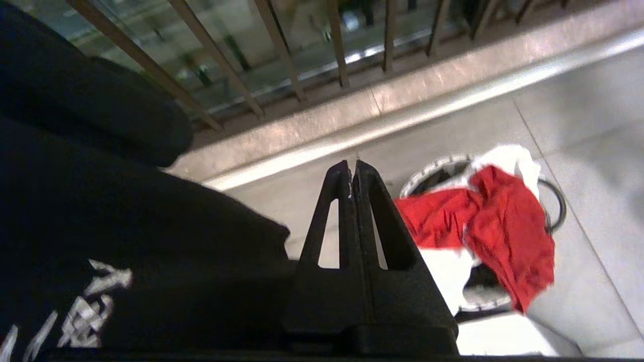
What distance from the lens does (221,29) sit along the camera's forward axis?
0.666 meters

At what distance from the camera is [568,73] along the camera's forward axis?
46.38 inches

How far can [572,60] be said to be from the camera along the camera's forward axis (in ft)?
3.582

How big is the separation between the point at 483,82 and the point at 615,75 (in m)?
0.606

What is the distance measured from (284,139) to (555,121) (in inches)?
38.33

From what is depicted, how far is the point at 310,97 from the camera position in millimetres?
966

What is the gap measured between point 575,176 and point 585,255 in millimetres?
267

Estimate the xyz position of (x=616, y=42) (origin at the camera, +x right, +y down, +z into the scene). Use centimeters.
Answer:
(96.3, -46.5, 106.2)

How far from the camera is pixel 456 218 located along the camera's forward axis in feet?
2.575

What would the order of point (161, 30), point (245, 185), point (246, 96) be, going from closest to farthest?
1. point (161, 30)
2. point (246, 96)
3. point (245, 185)

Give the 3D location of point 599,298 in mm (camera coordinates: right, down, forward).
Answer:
(878, 362, 1024)

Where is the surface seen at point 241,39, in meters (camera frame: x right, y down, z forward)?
(-0.178, -0.318, 0.714)

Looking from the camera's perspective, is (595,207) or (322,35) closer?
(322,35)

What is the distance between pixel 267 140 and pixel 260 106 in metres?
0.104

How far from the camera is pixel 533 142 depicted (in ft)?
3.806

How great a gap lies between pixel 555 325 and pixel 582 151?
600mm

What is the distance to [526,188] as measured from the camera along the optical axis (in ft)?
2.456

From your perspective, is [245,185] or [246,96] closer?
[246,96]

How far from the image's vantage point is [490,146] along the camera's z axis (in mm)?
1178

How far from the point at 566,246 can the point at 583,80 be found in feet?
2.010

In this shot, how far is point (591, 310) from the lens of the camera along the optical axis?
1.019m

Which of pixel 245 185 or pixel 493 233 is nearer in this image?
pixel 493 233

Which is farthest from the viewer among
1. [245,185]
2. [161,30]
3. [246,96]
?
[245,185]
